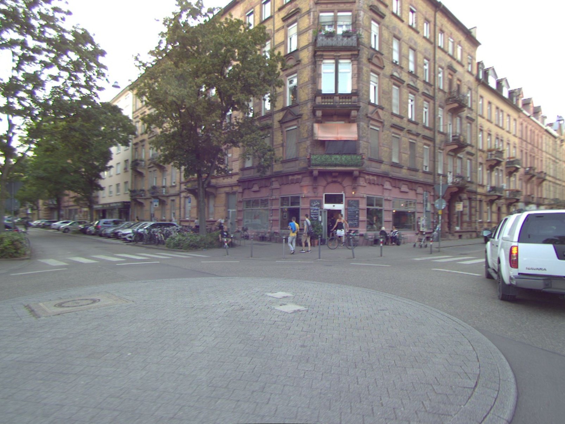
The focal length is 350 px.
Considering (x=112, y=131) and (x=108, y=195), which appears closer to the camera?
(x=112, y=131)

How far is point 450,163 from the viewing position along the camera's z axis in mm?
31159

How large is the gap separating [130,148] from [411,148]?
36105 millimetres

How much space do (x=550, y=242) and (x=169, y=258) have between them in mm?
11907

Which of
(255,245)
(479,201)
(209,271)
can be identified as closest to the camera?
(209,271)

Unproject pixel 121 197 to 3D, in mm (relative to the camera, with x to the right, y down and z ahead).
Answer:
(-22842, -1949, 48964)

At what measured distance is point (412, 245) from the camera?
21.2m

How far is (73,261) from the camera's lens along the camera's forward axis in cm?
1254

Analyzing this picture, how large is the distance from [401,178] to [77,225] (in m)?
41.2

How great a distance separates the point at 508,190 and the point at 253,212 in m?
34.2

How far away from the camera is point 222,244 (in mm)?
20229

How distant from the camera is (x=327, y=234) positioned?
77.0 ft

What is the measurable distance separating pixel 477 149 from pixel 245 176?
2523cm

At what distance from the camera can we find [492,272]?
8.00 meters

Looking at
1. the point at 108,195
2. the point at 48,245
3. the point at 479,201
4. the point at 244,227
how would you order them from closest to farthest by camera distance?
the point at 48,245 → the point at 244,227 → the point at 479,201 → the point at 108,195

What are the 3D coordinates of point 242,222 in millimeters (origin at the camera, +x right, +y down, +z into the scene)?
(-3174, 796, 27100)

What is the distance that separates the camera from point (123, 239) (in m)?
26.8

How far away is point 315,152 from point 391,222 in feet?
23.5

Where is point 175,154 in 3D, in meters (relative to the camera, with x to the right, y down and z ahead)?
(-6.08, -3.12, 19.66)

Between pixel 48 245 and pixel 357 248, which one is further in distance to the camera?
pixel 48 245

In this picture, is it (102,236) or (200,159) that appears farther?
(102,236)

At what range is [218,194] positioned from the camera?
29.6 m

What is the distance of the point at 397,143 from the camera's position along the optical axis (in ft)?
82.5
